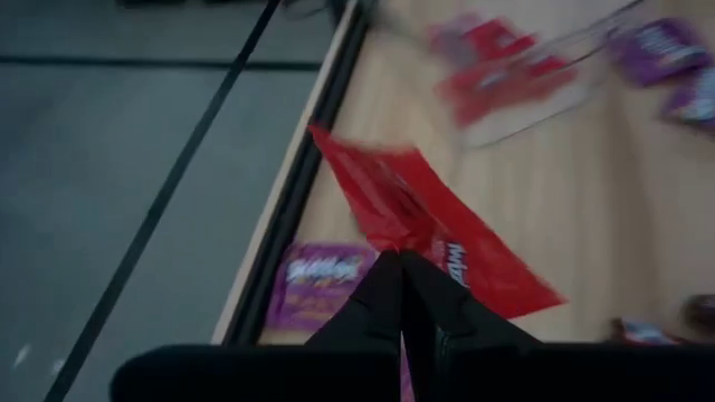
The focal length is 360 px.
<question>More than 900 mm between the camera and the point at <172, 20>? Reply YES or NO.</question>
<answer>YES</answer>
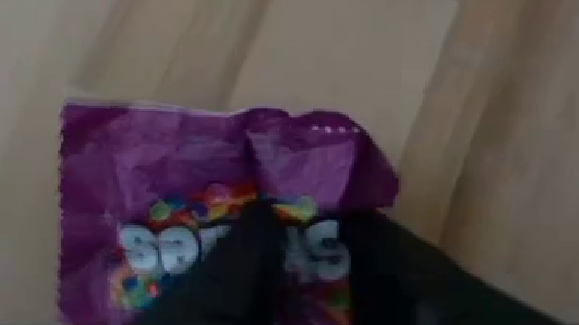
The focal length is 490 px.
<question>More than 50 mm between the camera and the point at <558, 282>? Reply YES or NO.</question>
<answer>YES</answer>
